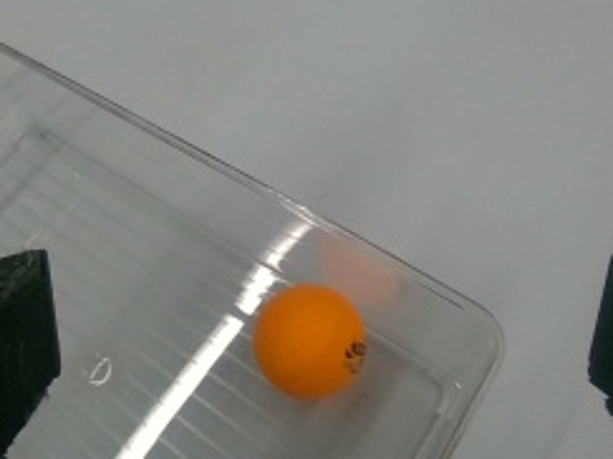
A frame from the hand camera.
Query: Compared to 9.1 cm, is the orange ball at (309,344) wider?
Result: no
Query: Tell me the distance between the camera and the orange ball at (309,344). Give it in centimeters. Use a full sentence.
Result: Looking through the camera, the orange ball at (309,344) is about 17.7 cm away.
